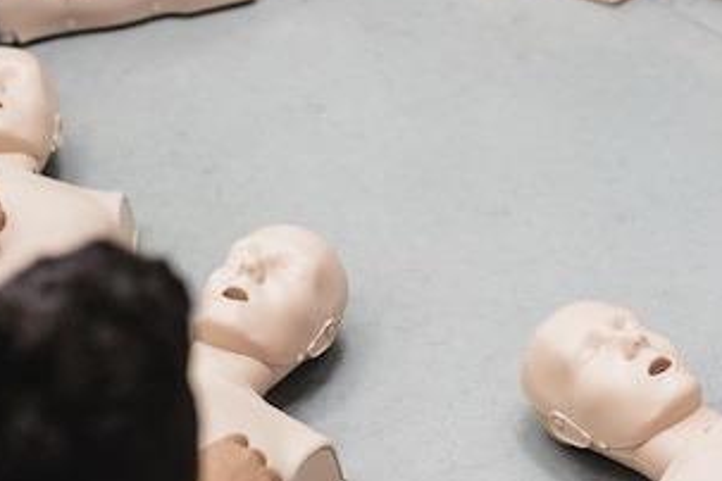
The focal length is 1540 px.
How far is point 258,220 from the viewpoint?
1603 millimetres

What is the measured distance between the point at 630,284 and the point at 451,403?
227 millimetres

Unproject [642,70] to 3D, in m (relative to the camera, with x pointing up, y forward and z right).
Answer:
(0.20, 1.75, 0.32)

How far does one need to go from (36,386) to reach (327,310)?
70cm

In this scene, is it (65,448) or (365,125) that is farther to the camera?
(365,125)

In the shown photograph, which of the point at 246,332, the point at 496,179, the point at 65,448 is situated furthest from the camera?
the point at 496,179

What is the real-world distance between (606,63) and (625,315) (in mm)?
537

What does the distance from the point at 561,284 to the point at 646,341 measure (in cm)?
22

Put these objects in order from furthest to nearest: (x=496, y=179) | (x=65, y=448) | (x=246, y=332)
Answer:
(x=496, y=179) → (x=246, y=332) → (x=65, y=448)

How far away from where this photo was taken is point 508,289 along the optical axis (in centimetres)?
150

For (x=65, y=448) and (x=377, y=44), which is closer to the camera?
(x=65, y=448)

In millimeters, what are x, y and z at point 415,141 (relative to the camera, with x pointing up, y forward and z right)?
(108, 1682, 60)

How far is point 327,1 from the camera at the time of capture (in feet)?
6.24

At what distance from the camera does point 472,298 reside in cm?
150

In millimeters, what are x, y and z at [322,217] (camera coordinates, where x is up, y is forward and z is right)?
(24, 1600, -39)

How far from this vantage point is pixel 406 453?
1361 millimetres

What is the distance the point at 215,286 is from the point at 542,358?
30cm

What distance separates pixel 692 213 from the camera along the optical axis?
1.56 meters

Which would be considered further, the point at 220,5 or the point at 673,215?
the point at 220,5

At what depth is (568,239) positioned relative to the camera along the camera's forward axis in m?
1.55

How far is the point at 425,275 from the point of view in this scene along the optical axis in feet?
5.01

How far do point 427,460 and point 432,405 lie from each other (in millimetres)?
64

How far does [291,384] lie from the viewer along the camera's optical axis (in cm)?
143
